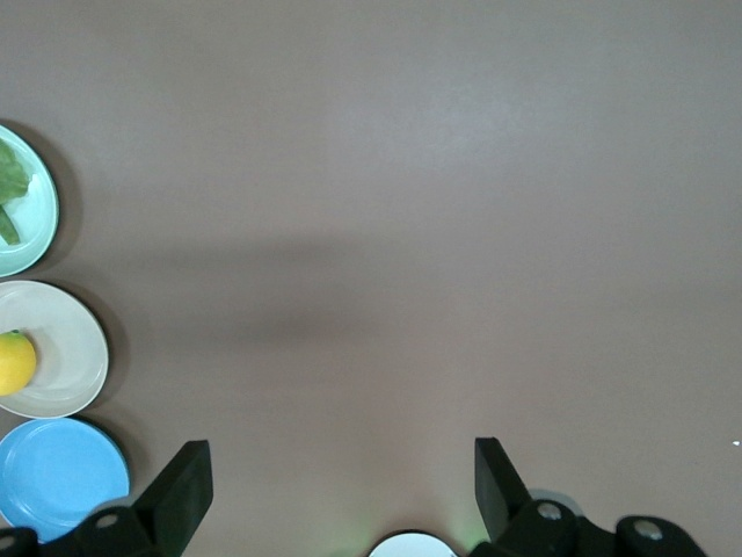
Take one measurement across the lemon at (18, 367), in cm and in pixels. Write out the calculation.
True size ≈ 7.7 cm
Endpoints: (18, 332), (18, 391)
Size in the image = 391 − 332 = 59 px
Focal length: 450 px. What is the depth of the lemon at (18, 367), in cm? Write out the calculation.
Depth = focal length × true size / size in the image = 450 × 7.7 / 59 = 58.7 cm
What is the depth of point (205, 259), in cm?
58.7
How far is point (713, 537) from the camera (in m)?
0.667
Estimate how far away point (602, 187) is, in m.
0.559
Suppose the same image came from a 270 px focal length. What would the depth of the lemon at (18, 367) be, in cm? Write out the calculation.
Depth = focal length × true size / size in the image = 270 × 7.7 / 59 = 35.2 cm
